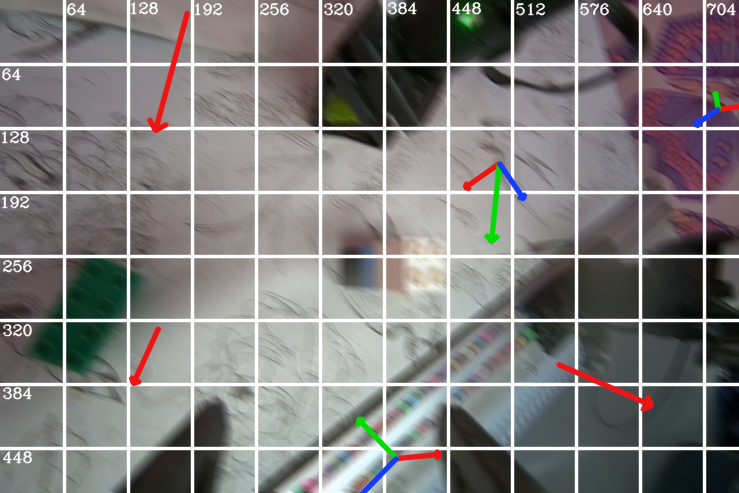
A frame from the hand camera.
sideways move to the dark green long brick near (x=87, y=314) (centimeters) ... 15 left
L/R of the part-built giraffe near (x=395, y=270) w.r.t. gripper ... right
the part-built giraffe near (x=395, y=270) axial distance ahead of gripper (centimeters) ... 10
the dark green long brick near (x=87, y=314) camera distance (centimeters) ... 18
